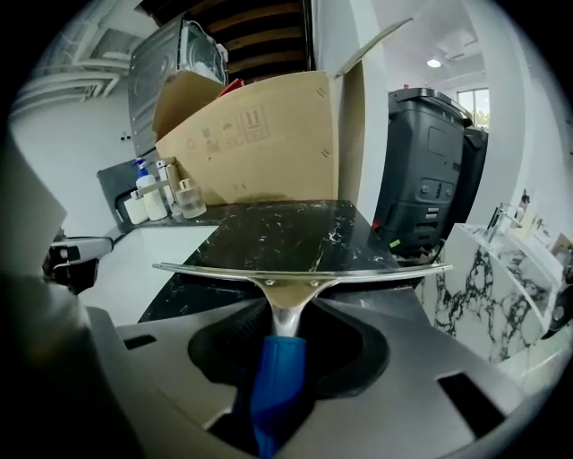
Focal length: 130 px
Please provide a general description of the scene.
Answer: A tool with a blue handle and a wide metal head is held in front of a black countertop with white veining. A large cardboard box and several bottles stand on or near the counter, and a dark lidded bin is visible to the right. The surroundings include white walls and a white surface with black marbling.
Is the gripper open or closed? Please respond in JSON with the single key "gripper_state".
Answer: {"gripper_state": "closed"}
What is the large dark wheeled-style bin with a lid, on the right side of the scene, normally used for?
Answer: A bin of this kind is normally used for holding rubbish or recycling until it is collected.
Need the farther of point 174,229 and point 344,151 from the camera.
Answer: Point 344,151.
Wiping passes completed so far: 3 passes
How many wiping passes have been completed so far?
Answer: Three wiping passes have been completed so far.
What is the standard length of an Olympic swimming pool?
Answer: An Olympic swimming pool is 50 metres long.
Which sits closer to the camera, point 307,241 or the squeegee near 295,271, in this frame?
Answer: The squeegee near 295,271.
